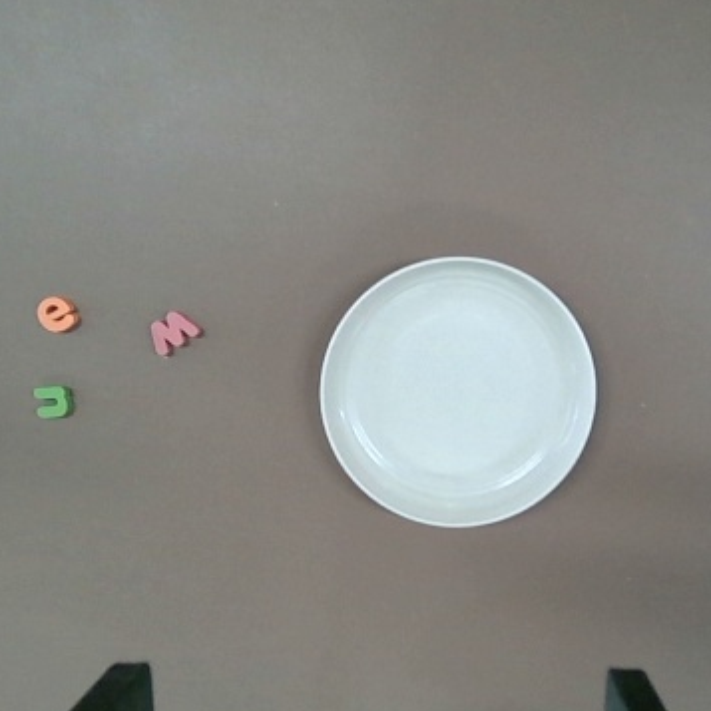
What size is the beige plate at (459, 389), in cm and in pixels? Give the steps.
Actual span ≈ 19.9 cm
Edges: (319, 392), (596, 392)
Span in the image = 596 − 319 = 277 px
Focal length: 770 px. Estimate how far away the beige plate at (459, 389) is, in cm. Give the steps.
Distance = focal length × actual span ÷ span in the image = 770 × 19.9 ÷ 277 = 55.3 cm
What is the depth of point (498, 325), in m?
0.563
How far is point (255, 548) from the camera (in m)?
0.607
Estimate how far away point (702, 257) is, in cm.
55.6
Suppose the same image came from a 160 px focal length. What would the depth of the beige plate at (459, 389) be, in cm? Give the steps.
Distance = focal length × actual span ÷ span in the image = 160 × 19.9 ÷ 277 = 11.5 cm
